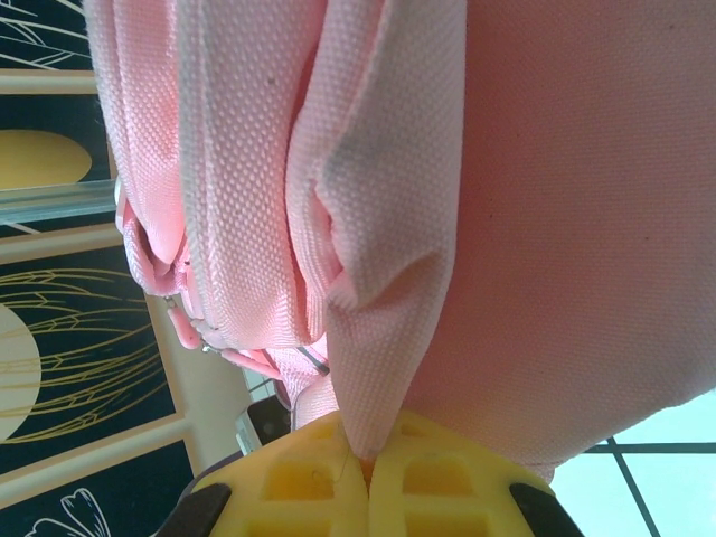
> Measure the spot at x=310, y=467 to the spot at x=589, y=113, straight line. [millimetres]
About 86 millimetres
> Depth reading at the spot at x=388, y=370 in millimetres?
About 69 millimetres
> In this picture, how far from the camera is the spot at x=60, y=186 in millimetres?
About 735 millimetres
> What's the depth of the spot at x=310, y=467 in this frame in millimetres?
About 70 millimetres
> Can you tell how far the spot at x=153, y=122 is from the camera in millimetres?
About 84 millimetres
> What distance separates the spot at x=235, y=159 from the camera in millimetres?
About 67 millimetres
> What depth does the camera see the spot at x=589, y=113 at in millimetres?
About 89 millimetres
